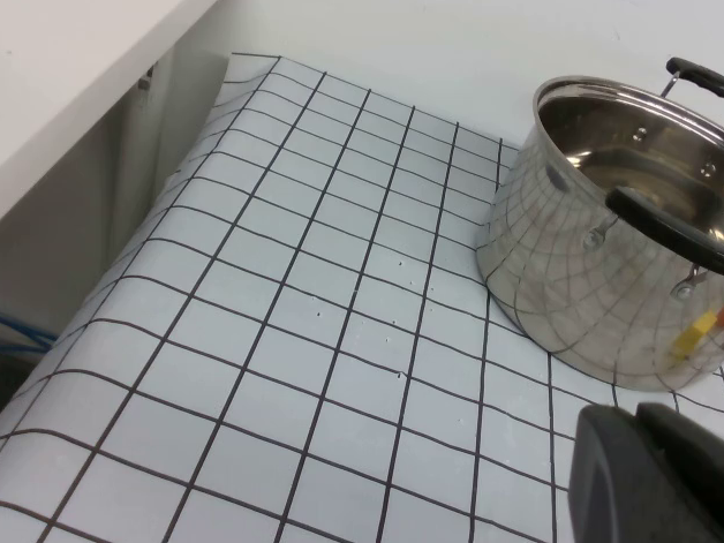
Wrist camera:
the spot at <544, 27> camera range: 685 millimeters
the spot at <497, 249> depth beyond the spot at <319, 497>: 175 millimeters
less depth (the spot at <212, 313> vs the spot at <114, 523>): The spot at <114, 523>
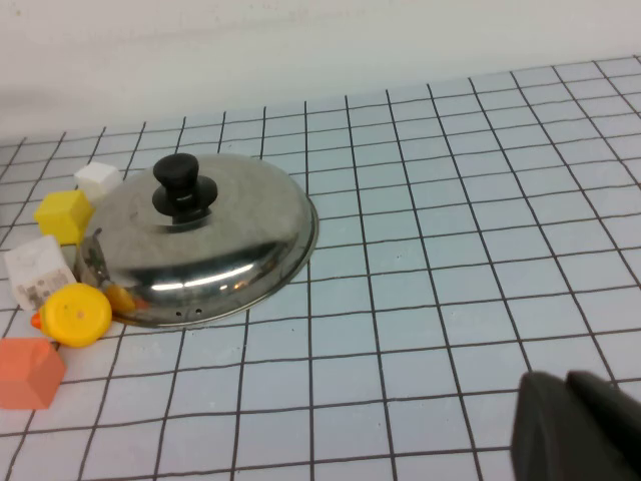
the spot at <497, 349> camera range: 435 millimeters
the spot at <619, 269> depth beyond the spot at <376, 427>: 90 millimeters
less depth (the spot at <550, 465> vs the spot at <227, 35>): The spot at <550, 465>
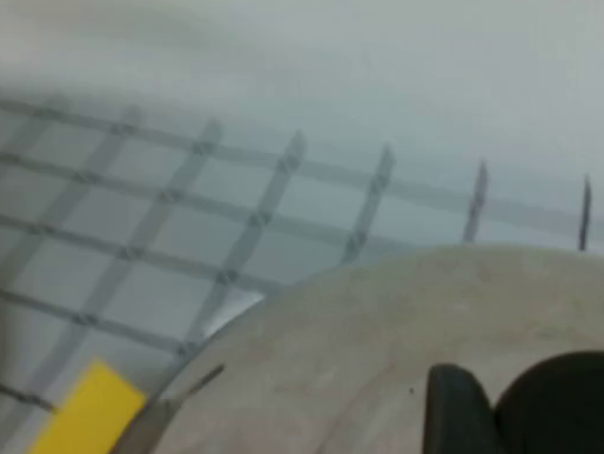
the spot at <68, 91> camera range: 442 millimeters
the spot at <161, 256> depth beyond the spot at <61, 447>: 97 millimeters
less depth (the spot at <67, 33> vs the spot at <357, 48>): The spot at <357, 48>
